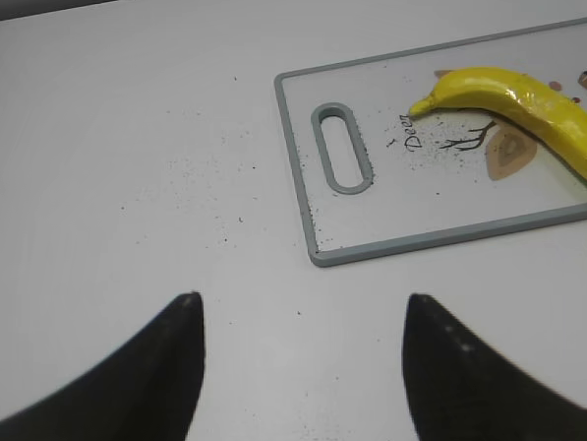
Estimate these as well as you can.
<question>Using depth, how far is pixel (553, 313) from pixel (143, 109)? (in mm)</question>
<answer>404 mm</answer>
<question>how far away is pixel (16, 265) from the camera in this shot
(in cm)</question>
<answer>39.7 cm</answer>
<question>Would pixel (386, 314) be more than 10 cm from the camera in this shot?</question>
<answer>yes</answer>
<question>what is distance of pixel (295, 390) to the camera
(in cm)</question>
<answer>32.2 cm</answer>
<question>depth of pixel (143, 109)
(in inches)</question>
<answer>19.2 in</answer>
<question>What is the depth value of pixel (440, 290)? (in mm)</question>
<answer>351 mm</answer>
